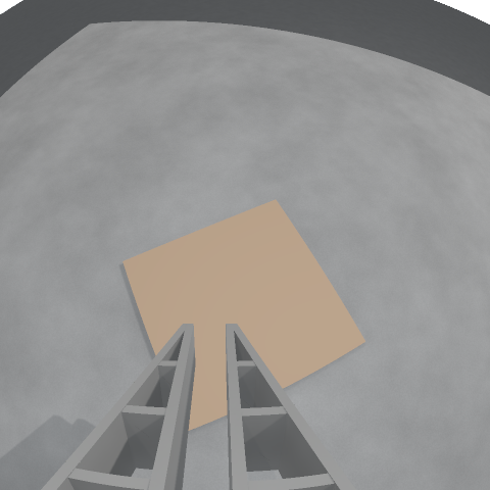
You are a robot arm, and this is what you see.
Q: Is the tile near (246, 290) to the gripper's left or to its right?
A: right
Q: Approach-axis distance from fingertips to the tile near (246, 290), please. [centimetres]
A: 6.9 cm
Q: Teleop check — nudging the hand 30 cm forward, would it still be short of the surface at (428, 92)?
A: no
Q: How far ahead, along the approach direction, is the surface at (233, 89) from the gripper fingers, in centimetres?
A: 19.8 cm
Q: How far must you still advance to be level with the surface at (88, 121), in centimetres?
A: 18.2 cm
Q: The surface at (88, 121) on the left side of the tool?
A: yes
